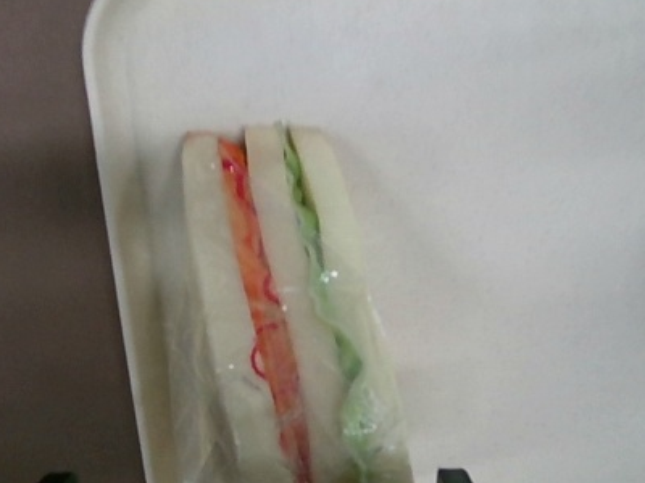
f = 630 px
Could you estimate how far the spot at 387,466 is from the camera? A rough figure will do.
150 millimetres.
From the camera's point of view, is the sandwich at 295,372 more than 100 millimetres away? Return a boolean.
True
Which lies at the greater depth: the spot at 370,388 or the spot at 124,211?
The spot at 124,211.
